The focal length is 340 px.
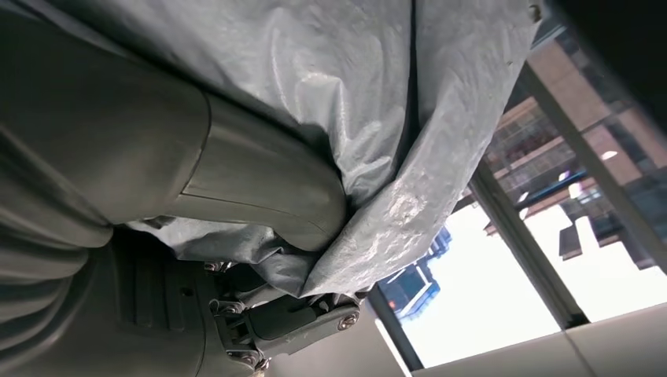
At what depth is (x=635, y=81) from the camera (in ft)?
0.63

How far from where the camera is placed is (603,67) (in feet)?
0.66

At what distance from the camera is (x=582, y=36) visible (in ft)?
0.67

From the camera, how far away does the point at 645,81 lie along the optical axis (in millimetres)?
191

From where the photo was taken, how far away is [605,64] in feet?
0.66
